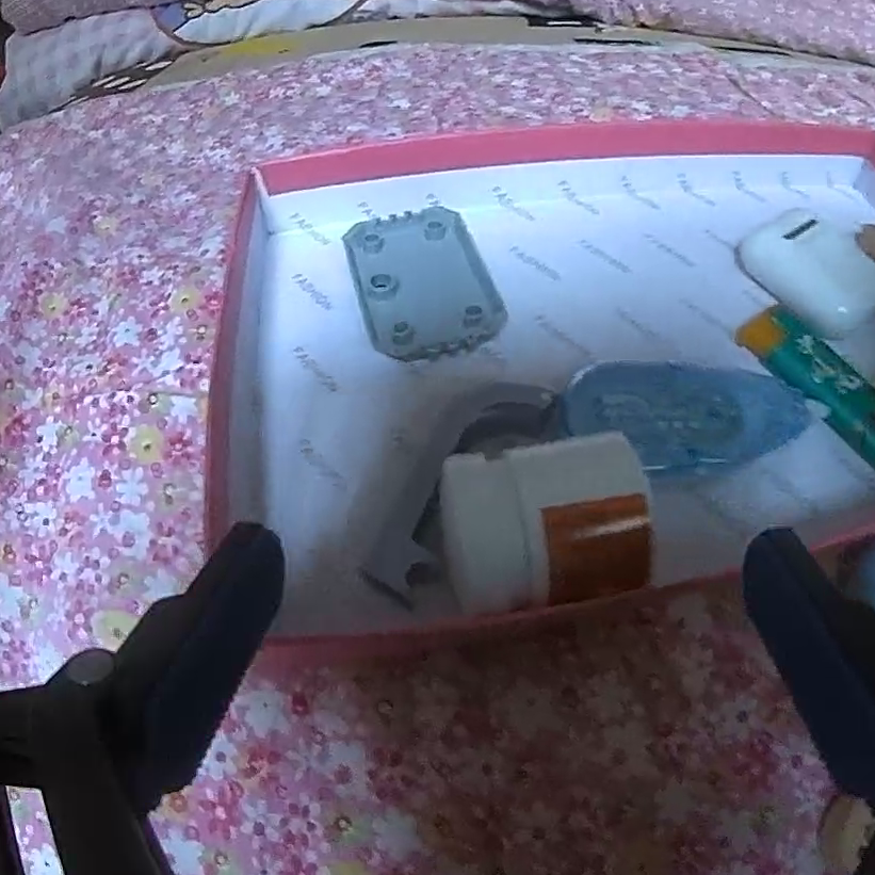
Query: For a two-finger grasp, how wide is the orange label @ (599,541)?
Result: 0.022 metres
